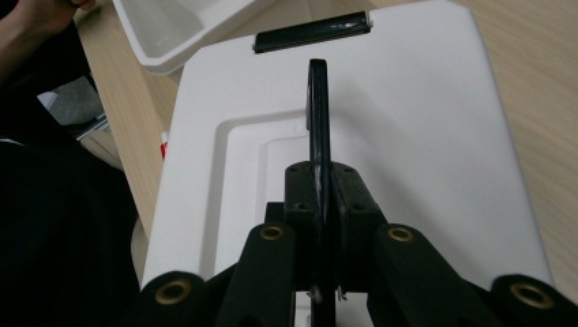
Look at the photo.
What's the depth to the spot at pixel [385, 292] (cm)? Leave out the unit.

6.2

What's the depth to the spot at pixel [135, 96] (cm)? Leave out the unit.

41.4

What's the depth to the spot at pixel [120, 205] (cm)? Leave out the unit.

41.7

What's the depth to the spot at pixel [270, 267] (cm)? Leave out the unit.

6.1

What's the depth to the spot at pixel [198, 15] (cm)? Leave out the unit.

43.5

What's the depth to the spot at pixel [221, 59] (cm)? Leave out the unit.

19.1

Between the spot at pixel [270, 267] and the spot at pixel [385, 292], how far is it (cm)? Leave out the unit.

2.5

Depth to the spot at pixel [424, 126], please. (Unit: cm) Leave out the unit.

12.3

